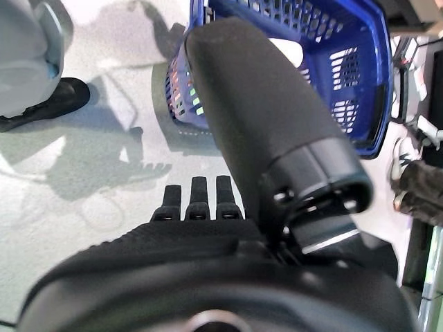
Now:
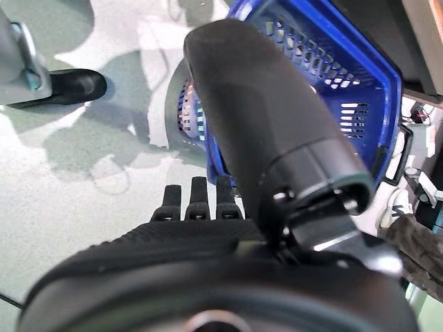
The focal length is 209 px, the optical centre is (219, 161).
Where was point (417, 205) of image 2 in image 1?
[421, 150]
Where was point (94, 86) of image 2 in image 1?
[76, 93]
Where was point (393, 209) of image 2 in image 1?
[400, 158]
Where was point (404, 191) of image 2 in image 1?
[406, 139]
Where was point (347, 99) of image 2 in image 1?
[333, 49]
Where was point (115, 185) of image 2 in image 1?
[121, 191]
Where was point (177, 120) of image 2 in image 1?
[169, 110]
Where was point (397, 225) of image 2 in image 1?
[408, 173]
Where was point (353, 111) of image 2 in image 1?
[342, 60]
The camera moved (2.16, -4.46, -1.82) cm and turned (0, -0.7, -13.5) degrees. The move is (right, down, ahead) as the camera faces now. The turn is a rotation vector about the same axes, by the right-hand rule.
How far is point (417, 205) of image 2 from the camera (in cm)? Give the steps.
Match in image 1: (421, 150)
Lens distortion: small
Corrected for the turn = (421, 150) rotated by (0, 0.7, 13.5) degrees = (423, 198)
Shift in y = 198 - 205 = -7 px, too small to triangulate
Estimated depth ≈ 137.1 cm
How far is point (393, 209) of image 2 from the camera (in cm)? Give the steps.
Match in image 1: (400, 158)
Lens distortion: small
Corrected for the turn = (400, 158) rotated by (0, 0.7, 13.5) degrees = (400, 201)
Shift in y = 201 - 209 = -8 px, too small to triangulate
Estimated depth ≈ 117.0 cm
